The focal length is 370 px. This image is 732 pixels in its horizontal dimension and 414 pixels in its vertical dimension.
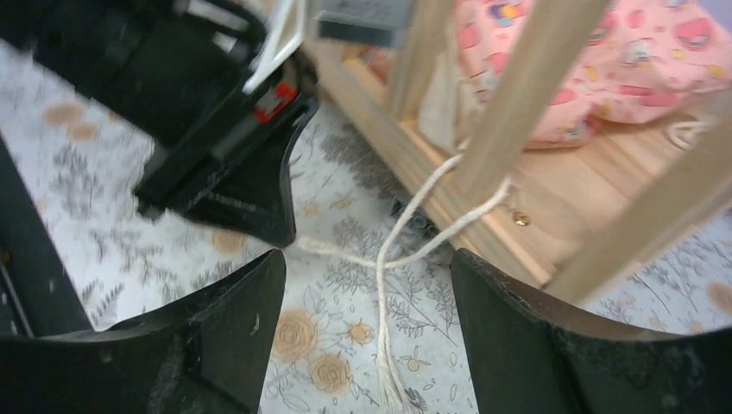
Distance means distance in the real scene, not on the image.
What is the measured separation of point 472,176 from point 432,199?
0.156ft

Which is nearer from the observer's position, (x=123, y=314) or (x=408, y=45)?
(x=408, y=45)

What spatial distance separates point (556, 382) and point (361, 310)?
0.253 meters

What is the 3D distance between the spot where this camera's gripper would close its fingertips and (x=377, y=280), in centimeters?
18.4

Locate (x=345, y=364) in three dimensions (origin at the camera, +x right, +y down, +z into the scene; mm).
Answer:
(-18, 115, 280)

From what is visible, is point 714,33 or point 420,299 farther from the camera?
point 714,33

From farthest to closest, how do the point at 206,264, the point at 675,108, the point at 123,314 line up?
1. the point at 675,108
2. the point at 206,264
3. the point at 123,314

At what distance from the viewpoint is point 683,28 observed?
0.351m

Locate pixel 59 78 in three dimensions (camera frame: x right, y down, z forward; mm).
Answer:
(-120, -51, 143)

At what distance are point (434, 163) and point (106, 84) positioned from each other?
0.183 metres

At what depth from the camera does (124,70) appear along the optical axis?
144 millimetres

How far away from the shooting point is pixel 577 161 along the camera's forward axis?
0.318 metres

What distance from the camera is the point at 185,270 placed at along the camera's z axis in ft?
1.013

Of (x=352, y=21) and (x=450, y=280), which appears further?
(x=450, y=280)

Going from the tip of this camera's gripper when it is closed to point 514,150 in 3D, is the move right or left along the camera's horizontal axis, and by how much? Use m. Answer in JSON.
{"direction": "right", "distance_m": 0.078}

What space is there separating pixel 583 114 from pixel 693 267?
244 millimetres

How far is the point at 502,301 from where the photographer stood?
91 mm

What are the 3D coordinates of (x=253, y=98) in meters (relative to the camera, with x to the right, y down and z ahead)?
(-0.047, -0.045, 0.150)

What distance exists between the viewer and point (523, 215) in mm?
267

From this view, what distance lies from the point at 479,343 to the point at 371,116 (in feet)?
0.736

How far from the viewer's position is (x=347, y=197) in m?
0.384

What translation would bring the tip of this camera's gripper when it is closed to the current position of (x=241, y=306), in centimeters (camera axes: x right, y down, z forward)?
(-3.3, 0.7, -5.1)

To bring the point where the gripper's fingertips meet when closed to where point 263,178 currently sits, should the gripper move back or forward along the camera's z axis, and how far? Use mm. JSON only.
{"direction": "forward", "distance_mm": 54}

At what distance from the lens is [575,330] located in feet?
0.221

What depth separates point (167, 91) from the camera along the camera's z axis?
15.2 centimetres

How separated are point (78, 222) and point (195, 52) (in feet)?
0.848

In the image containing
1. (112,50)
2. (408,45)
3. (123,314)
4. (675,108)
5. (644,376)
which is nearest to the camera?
(644,376)
